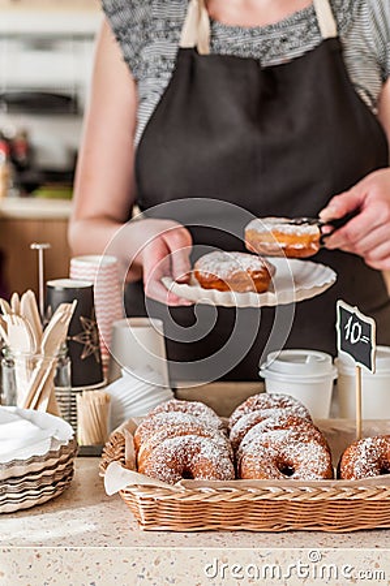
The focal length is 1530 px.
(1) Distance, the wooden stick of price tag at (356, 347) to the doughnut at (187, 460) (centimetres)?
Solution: Around 22 cm
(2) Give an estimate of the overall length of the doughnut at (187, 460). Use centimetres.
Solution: Around 9 cm
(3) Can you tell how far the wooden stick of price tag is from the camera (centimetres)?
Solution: Around 155 cm
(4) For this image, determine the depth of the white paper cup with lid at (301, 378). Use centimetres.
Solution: Around 173 cm
